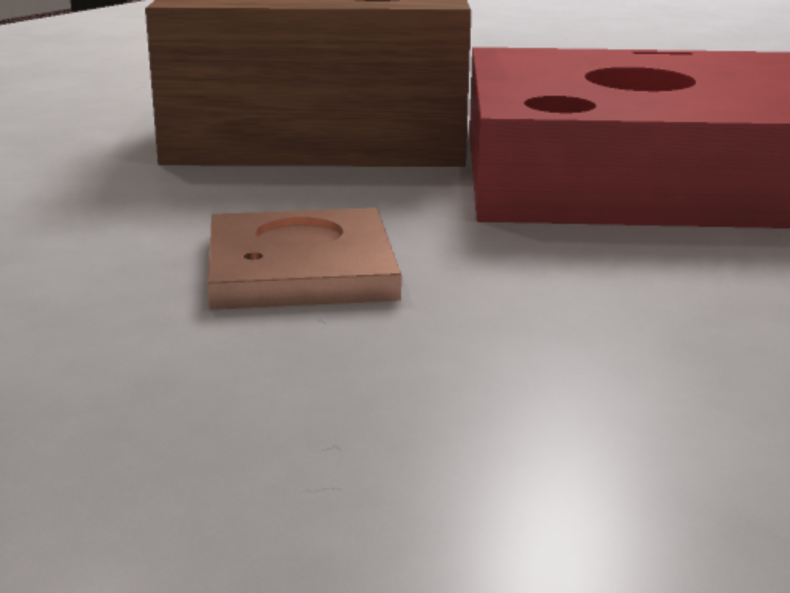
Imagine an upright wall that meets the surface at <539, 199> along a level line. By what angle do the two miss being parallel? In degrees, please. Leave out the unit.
0
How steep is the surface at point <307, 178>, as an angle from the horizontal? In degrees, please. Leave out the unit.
0
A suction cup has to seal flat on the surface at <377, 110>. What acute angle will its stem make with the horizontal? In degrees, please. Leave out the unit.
0
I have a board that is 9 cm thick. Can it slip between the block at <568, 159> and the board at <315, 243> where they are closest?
nope
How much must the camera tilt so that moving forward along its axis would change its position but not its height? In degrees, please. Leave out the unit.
24
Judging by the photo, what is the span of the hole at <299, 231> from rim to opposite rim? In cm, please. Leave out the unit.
3
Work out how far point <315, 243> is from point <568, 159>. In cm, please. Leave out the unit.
11
